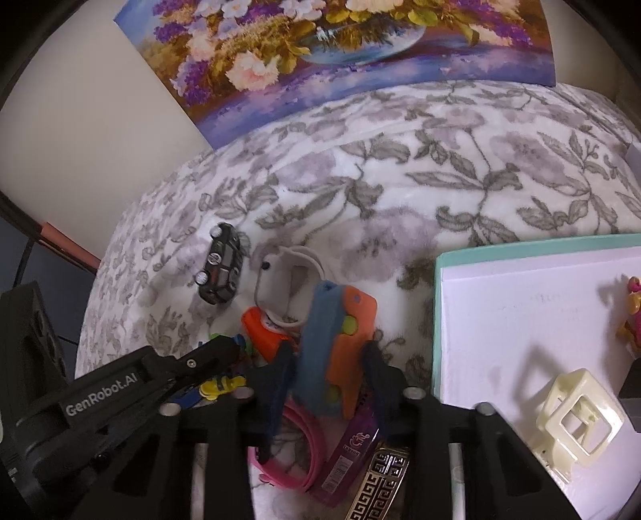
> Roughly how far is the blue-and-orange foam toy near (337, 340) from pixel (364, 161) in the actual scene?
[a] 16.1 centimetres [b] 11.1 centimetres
a
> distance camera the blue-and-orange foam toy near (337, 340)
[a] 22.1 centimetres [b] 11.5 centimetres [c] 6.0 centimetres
b
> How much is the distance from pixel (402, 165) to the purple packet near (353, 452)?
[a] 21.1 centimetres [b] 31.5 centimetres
a
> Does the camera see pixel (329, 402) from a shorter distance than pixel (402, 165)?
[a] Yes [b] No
a
